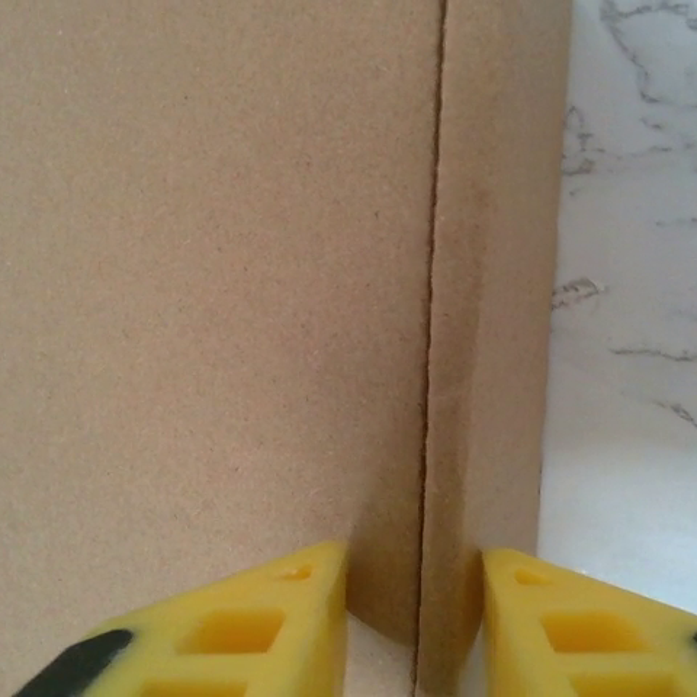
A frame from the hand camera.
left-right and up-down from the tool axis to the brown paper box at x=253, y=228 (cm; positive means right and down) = (-2.9, -5.0)
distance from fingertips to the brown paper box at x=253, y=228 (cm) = 6.5
